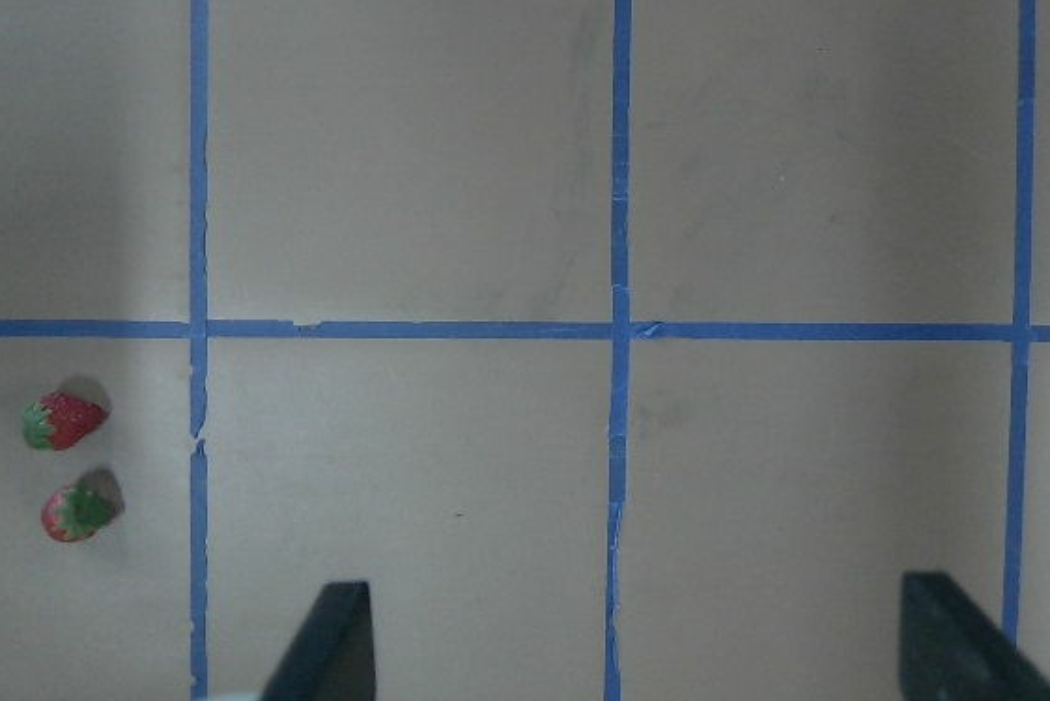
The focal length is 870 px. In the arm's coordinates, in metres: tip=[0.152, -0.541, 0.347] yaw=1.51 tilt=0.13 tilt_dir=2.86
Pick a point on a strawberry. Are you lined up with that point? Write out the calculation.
Strawberry: pixel (58, 421)
Where the gripper would land: (576, 400)
Offset right in the picture ≈ -0.286 m
Offset up in the picture ≈ -0.003 m
Picture right, in the arm's axes = (cos(yaw), sin(yaw)) = (cos(1.51), sin(1.51)) = (0.061, 0.998)
Picture up, in the arm's axes = (-sin(yaw), cos(yaw)) = (-0.998, 0.061)
Move = offset right · picture right + offset up · picture up = -0.286 · (0.061, 0.998) + (-0.003) · (-0.998, 0.061) = (-0.014, -0.286) m
Goal = tip + move = (0.152, -0.541) + (-0.014, -0.286) = (0.138, -0.827) m
Length of the move = √((-0.014)² + (-0.286)²) = 0.286 m
Lined up (within 0.02 m)? 0.286 ≥ 0.02, so no
